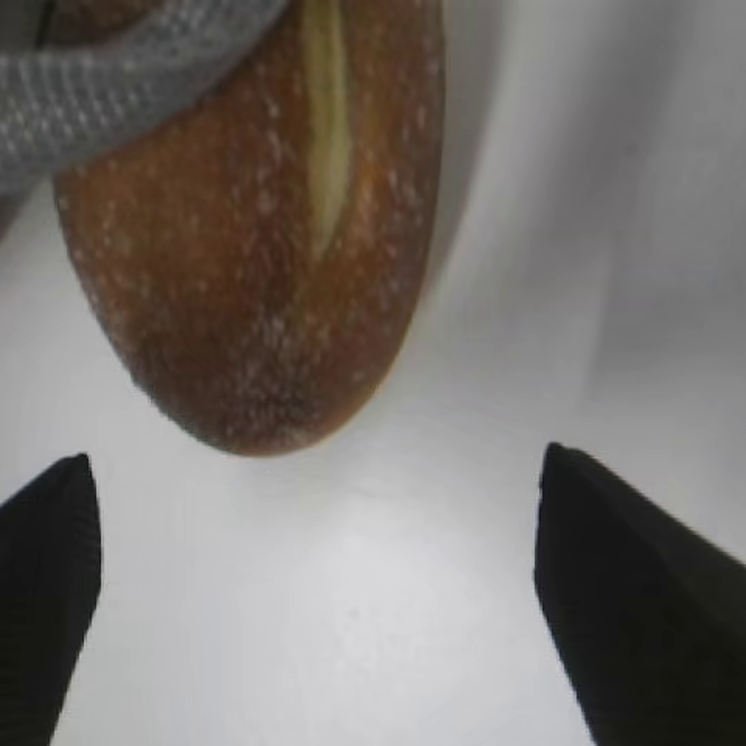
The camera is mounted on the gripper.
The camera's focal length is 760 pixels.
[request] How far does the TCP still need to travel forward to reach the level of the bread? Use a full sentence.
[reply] The gripper's remaining advance to be level with the bread is 0.013 m.
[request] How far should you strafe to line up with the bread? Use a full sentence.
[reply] The horizontal offset in the image from the tool tip to the bread is 0.010 m to the left.
